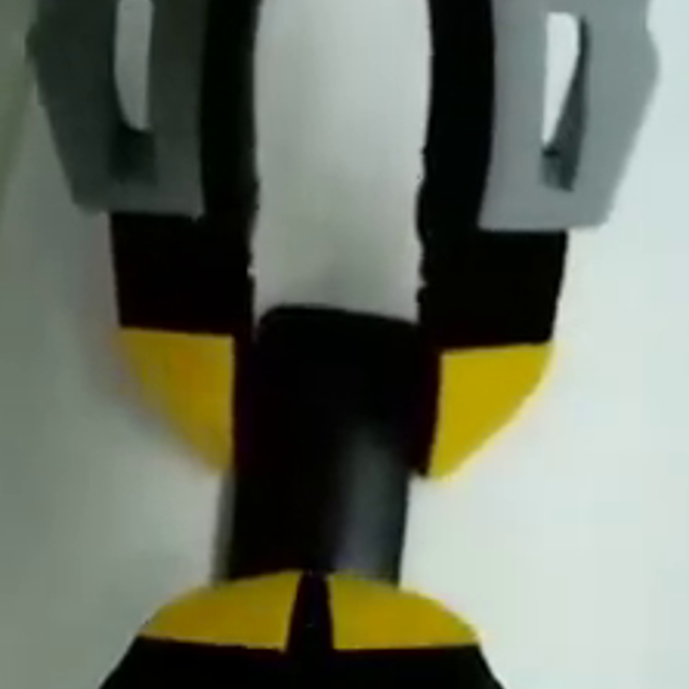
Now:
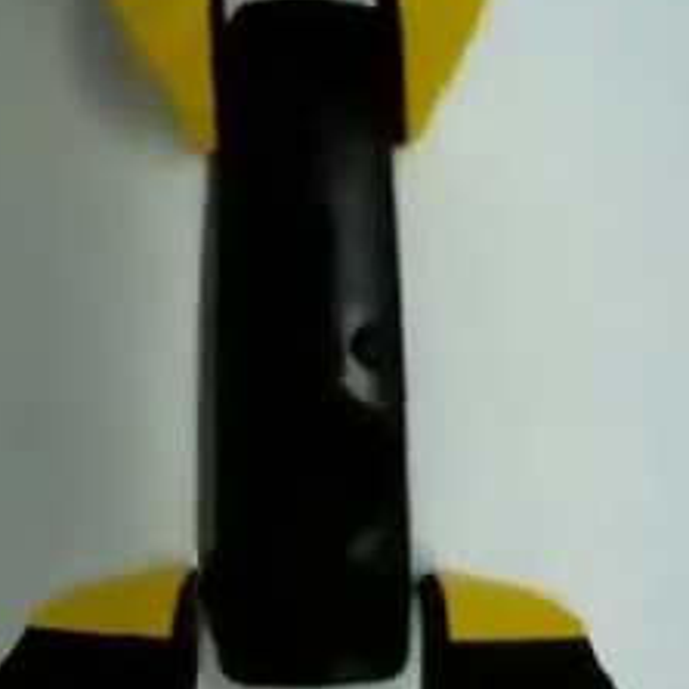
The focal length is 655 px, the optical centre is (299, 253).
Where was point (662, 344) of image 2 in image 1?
[623, 659]
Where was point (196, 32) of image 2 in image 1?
[216, 397]
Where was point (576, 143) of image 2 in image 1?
[591, 469]
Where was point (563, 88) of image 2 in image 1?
[593, 405]
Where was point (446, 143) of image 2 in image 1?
[461, 469]
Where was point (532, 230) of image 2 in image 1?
[527, 559]
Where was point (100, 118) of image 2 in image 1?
[116, 397]
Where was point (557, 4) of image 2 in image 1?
[608, 297]
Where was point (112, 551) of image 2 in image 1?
out of view
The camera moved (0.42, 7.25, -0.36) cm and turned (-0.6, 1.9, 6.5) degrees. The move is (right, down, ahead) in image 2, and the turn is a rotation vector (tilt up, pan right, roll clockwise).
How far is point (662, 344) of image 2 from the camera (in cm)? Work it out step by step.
Match in image 1: (623, 659)
Lens distortion: too large to triangulate
Estimated depth ≈ 13.9 cm
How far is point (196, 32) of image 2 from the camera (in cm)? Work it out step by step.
Match in image 1: (216, 397)
Lens distortion: too large to triangulate
Estimated depth ≈ 12.5 cm
